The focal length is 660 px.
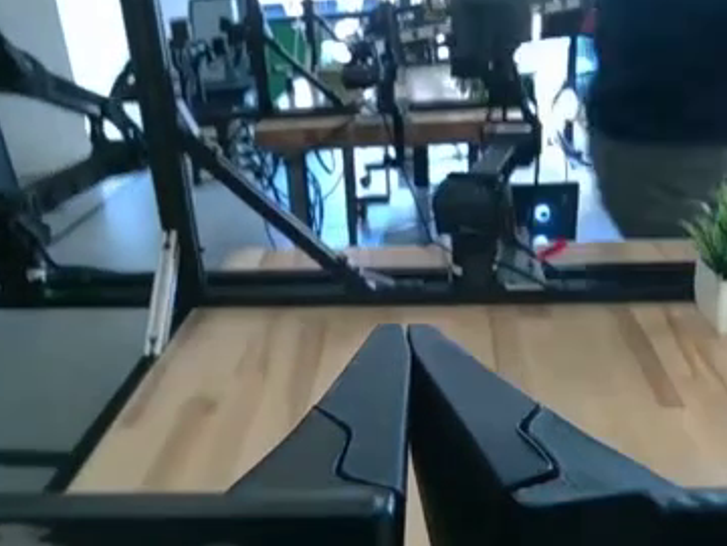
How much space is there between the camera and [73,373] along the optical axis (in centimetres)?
233.0

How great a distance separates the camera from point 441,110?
5.761 feet

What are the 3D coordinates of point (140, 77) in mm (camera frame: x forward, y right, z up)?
(725, -250, 219)

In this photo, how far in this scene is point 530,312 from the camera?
30.81 inches

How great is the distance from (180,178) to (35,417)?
1.65 meters

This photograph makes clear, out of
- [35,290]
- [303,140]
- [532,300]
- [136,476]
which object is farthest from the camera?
[303,140]

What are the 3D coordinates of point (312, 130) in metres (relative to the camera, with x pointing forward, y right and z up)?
(1.758, -0.139, 0.384)

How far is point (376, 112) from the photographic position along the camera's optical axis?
176.8 centimetres

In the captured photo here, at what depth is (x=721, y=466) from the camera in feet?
1.75

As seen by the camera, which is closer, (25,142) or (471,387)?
(471,387)

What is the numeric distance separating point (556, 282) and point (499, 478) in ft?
2.57

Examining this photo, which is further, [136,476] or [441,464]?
[136,476]

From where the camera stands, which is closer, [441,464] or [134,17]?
[441,464]

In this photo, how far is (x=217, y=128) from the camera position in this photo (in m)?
1.91

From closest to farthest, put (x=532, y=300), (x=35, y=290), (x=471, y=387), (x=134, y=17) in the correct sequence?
(x=471, y=387) < (x=134, y=17) < (x=532, y=300) < (x=35, y=290)

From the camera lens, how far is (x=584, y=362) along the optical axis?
678 mm

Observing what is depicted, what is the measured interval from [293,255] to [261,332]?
19.5 centimetres

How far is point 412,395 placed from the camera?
9.0 centimetres

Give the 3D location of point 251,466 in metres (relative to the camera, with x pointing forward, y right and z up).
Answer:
(0.571, -0.096, -0.165)

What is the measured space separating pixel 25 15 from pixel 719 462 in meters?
3.99

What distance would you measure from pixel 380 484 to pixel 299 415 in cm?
58.7

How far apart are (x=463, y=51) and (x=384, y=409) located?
568mm

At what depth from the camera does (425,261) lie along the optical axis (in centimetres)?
90.3
